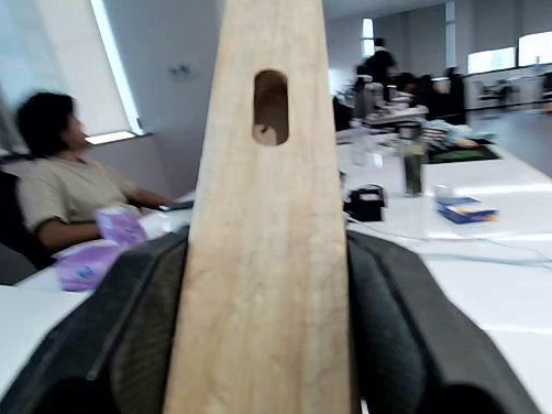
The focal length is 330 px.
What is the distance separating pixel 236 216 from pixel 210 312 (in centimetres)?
2.4

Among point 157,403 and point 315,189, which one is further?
point 315,189

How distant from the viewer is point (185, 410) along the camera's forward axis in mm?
63

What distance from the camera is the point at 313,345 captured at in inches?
2.71

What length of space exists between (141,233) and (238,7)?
2.432 ft

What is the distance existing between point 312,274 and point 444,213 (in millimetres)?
738

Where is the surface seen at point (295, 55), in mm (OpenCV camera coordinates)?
(5, -44, 102)

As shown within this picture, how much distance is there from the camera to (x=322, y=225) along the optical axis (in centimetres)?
8.2

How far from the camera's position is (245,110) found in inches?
3.75

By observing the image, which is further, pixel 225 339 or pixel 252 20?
pixel 252 20

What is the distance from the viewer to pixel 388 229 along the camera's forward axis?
0.712 m

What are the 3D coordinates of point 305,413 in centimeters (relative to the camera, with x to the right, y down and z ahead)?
(0.6, 4.0, 6.3)

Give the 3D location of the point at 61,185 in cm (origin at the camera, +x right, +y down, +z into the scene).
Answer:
(-68.9, -6.9, 103.9)

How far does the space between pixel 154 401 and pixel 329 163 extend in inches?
2.67

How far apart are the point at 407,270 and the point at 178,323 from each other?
1.92 inches

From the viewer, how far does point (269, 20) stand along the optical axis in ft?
0.352

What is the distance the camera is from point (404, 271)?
0.210 feet

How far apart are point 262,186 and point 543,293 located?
0.506m

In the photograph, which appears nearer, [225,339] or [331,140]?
[225,339]

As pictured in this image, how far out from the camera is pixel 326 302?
0.240 feet

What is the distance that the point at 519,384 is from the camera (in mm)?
50
